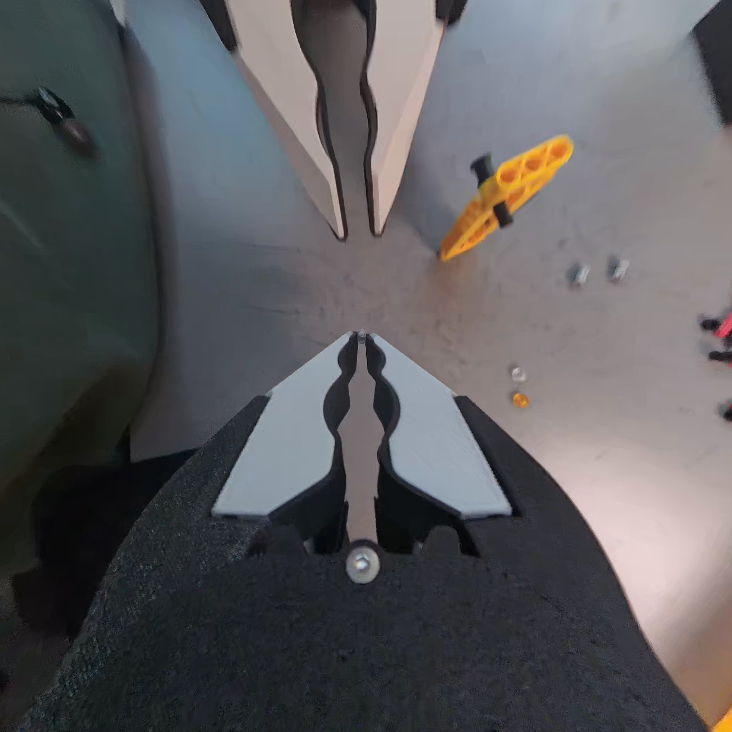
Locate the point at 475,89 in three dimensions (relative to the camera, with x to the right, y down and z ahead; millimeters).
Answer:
(62, -156, 173)

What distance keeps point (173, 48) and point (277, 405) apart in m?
0.229

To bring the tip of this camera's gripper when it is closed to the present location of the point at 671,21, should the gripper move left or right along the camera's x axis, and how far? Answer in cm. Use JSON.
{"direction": "right", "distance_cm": 16.6}

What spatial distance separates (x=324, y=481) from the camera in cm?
6.9

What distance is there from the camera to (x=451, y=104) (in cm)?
17.4

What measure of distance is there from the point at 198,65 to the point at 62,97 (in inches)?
2.89

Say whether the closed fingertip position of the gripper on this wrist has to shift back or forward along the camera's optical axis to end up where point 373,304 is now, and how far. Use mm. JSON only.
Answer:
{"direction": "forward", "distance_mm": 31}

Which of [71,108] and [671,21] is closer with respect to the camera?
[71,108]

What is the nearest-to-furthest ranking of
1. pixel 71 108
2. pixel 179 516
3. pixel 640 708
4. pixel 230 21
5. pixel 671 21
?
pixel 640 708 → pixel 179 516 → pixel 230 21 → pixel 71 108 → pixel 671 21

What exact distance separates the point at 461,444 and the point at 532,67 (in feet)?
0.720

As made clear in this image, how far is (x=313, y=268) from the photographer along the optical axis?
18.3 centimetres

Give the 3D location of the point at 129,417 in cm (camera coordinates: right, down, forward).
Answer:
(-14.4, 3.1, 18.6)

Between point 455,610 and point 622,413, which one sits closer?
point 455,610

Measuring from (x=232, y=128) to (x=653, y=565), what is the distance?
14.37 inches

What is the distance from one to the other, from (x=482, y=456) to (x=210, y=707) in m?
0.064

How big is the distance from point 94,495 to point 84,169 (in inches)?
6.94

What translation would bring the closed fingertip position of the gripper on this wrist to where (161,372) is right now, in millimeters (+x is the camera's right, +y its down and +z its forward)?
(-127, 18, 38)

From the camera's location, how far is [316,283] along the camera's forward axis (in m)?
0.184

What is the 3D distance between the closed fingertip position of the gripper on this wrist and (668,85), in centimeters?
21.9

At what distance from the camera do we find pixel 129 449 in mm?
196

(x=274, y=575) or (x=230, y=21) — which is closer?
(x=274, y=575)

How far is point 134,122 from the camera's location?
16.4 centimetres

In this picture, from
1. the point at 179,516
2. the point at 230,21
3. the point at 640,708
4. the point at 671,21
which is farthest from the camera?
the point at 671,21

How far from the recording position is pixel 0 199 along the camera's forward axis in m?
0.125

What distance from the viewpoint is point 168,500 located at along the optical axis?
6.6 cm

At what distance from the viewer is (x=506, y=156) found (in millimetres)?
175

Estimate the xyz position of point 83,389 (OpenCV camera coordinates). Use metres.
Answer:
(-0.136, 0.011, 0.148)
